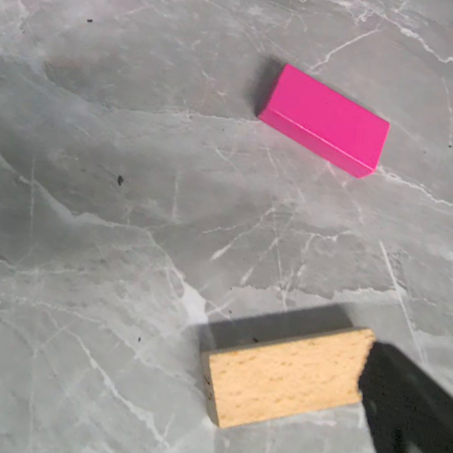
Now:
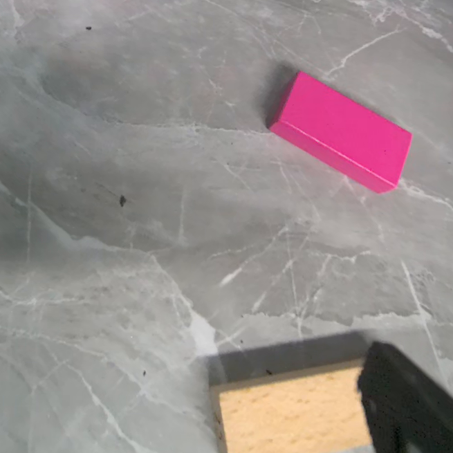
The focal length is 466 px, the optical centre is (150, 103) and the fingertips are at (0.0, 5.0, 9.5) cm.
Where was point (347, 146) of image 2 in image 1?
[330, 134]
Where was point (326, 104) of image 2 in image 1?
[311, 95]
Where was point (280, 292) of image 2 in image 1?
[266, 267]
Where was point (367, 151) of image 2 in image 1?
[348, 139]
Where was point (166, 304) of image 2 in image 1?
[160, 276]
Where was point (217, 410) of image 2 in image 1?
[207, 372]
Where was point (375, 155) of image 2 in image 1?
[356, 143]
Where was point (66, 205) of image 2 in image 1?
[67, 183]
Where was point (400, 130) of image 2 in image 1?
[379, 120]
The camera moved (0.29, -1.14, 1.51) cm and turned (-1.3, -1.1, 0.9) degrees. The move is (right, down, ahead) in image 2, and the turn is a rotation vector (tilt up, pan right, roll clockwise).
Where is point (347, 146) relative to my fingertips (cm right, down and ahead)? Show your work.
Match in image 1: (330, 134)
Lens distortion: small
Corrected for the turn = (330, 134) rotated by (1.3, 1.1, -0.9) degrees = (341, 121)
Shift in y = 121 - 146 = -25 px
Pixels from centre = 121 - 103 = 18 px
Depth = (focal length * move down - pixels from centre * move ahead) / shift = (466 * (-1.14) - 18 * 1.51) / (-25) = (-531.24 - 27.18) / (-25) = -558.42 / (-25) = 22.3 cm
Right of the camera ~ 9.5 cm
Down from the camera ~ 1.9 cm
From the fingertips = (right, down, depth) - fingertips = (9.5, 1.9, 22.3) - (0.0, 5.0, 9.5) = (9.5, -3.1, 12.8) cm
Is that point where the fingertips would close? no
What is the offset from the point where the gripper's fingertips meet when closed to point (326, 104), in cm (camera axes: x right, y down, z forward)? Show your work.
Match in image 1: (311, 95)
Lens distortion: small
Corrected for the turn = (311, 95) rotated by (1.3, 1.1, -0.9) degrees = (321, 82)
Shift in y = 82 - 104 = -22 px
Pixels from centre = 82 - 103 = -21 px
Depth = (focal length * move down - pixels from centre * move ahead) / shift = (466 * (-1.14) - (-21) * 1.51) / (-22) = (-531.24 - (-31.71)) / (-22) = -499.53 / (-22) = 22.7 cm
Right of the camera = (x - centre x) * depth / focal length = (326 - 150) * 22.7 / 466 = 8.6 cm
Down from the camera = (y - centre y) * depth / focal length = (104 - 103) * 22.7 / 466 = 0.0 cm
From the fingertips = (right, down, depth) - fingertips = (8.6, 0.0, 22.7) - (0.0, 5.0, 9.5) = (8.6, -5.0, 13.2) cm
Is that point where the fingertips would close? no
